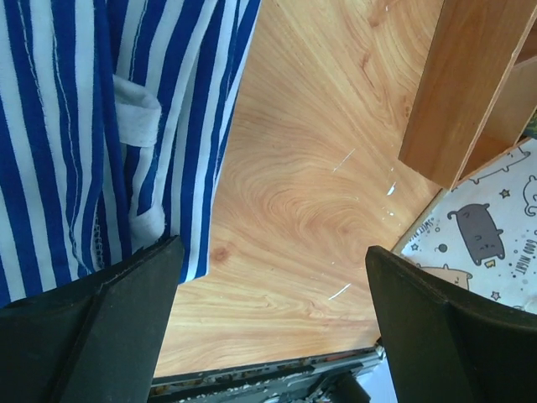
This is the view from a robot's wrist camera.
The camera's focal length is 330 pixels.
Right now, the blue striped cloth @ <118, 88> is 87mm from the gripper tips.
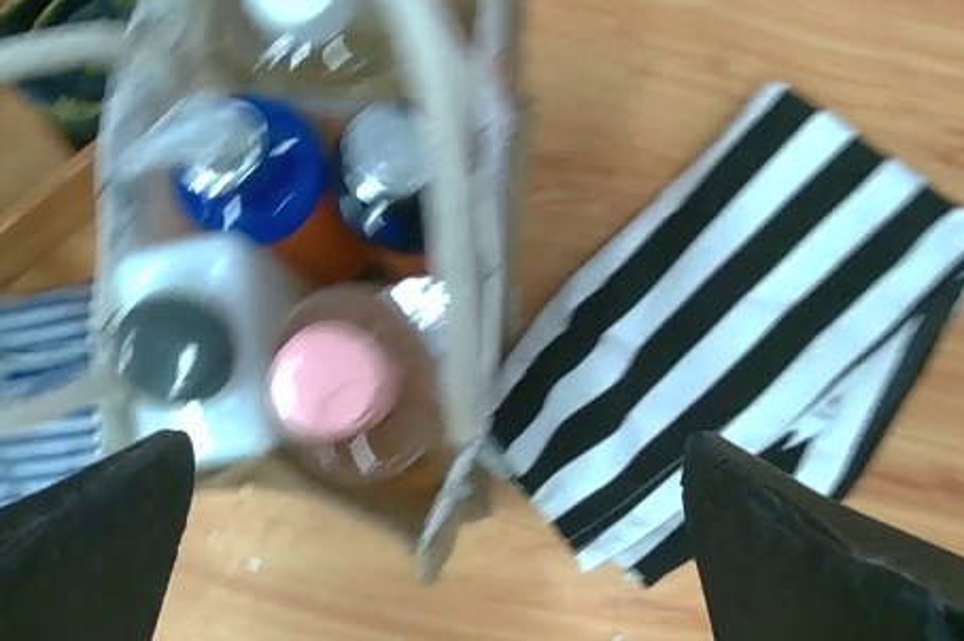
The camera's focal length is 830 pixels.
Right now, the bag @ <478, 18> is 195mm from the gripper tips.
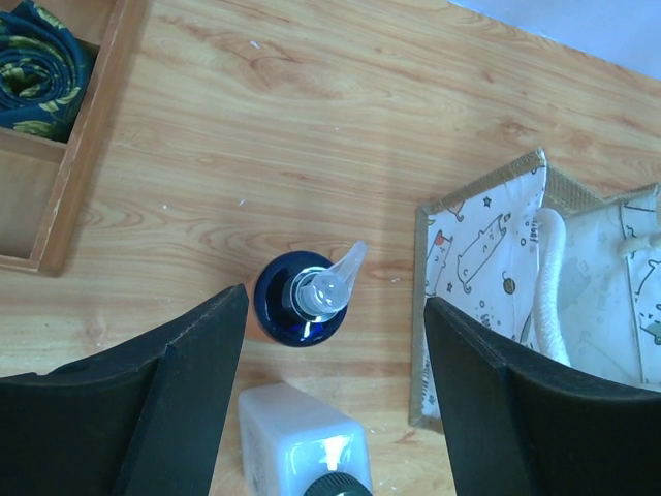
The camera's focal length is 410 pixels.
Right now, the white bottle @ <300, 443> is 82mm from the gripper tips.
